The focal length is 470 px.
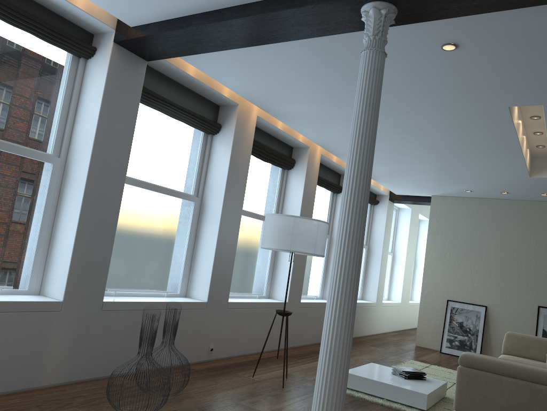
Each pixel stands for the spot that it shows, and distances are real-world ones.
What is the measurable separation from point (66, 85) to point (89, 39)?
0.47 m

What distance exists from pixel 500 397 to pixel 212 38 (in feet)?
12.2

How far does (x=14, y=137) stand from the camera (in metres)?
3.79

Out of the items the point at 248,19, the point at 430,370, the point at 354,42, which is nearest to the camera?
the point at 248,19

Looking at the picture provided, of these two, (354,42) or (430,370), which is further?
(430,370)

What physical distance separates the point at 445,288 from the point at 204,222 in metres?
5.62

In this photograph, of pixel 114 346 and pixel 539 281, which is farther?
pixel 539 281

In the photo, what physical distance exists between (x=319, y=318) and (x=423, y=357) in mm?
1954

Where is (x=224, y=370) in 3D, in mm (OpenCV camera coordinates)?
(-531, 1785, 5147)

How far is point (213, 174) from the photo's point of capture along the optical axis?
18.5ft

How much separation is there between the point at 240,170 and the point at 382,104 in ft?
6.05

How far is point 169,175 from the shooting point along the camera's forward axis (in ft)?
17.2

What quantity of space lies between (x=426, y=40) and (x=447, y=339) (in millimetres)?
6835

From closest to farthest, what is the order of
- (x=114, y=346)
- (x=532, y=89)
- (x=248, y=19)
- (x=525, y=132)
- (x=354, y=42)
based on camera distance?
(x=248, y=19) < (x=354, y=42) < (x=532, y=89) < (x=114, y=346) < (x=525, y=132)

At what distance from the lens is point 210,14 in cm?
351

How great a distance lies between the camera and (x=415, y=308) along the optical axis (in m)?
12.7

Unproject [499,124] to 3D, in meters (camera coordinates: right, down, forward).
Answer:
(2.39, -0.85, 5.00)

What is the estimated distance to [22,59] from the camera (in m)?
3.80

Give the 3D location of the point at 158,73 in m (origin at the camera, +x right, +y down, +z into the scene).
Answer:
(-1.19, -1.37, 4.91)

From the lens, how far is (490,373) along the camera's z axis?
396cm

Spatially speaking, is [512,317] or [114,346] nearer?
[114,346]

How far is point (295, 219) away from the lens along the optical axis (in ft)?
15.8

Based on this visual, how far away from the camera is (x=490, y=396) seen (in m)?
3.91
